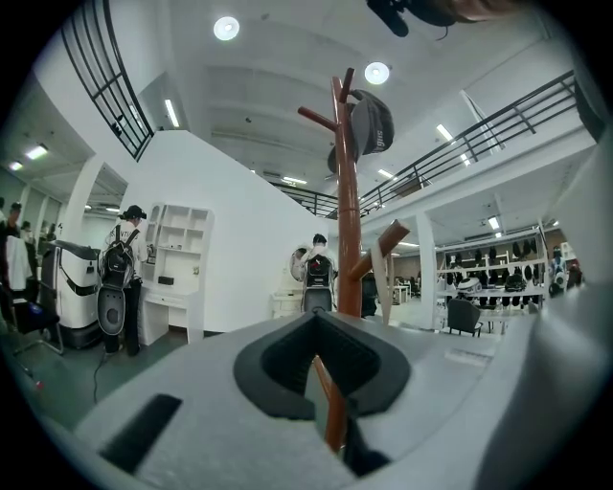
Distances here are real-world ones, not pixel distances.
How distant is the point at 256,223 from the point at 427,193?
3.265 m

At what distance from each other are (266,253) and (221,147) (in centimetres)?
510.3

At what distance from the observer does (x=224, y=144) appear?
4.256 meters

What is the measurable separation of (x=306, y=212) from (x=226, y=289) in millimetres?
1844

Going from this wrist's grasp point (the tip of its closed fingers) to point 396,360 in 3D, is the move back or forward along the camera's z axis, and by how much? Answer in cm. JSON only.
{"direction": "back", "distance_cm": 6.2}

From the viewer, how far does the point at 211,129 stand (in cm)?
361.5

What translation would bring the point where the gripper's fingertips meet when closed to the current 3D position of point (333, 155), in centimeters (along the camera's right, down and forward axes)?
(4.6, -24.8, 17.9)

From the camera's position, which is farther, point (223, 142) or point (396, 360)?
point (223, 142)

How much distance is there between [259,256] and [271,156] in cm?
463.7

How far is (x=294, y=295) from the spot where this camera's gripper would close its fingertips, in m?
2.001

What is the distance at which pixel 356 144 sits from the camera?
228 millimetres

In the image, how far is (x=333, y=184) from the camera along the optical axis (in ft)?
18.310

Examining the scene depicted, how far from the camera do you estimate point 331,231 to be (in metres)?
4.319

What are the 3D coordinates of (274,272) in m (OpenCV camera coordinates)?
(-0.542, 0.455, 2.197)

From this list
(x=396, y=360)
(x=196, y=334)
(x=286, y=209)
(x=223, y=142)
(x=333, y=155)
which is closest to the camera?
(x=396, y=360)

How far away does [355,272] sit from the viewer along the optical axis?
17.2 centimetres

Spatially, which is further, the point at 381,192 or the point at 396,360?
the point at 381,192

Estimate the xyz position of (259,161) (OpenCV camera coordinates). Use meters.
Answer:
(-2.021, -3.315, 5.220)

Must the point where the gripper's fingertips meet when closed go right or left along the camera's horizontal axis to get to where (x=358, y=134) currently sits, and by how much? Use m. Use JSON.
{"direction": "right", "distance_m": 0.084}

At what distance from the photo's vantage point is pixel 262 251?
216.5cm

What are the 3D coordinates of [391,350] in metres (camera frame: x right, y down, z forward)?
(0.039, 0.052, 0.054)

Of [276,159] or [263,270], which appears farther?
[276,159]

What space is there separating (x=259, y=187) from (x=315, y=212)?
2096mm

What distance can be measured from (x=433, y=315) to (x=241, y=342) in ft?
11.121

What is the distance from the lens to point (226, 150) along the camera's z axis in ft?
14.931

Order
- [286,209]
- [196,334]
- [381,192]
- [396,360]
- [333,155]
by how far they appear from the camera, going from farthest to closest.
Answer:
1. [381,192]
2. [286,209]
3. [196,334]
4. [333,155]
5. [396,360]

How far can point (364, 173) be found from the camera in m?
5.123
